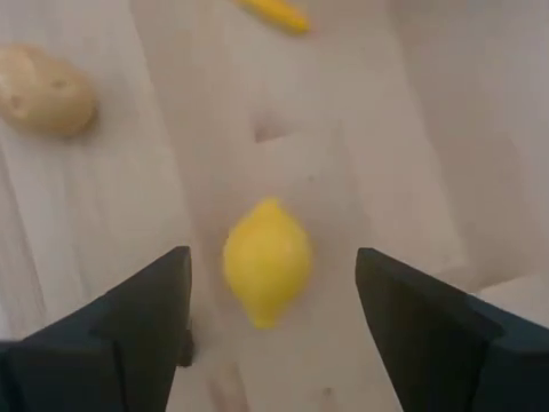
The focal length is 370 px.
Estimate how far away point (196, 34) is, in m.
0.213
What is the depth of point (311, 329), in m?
0.205
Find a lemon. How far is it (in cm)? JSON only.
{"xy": [268, 246], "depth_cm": 17.0}
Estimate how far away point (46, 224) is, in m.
0.211
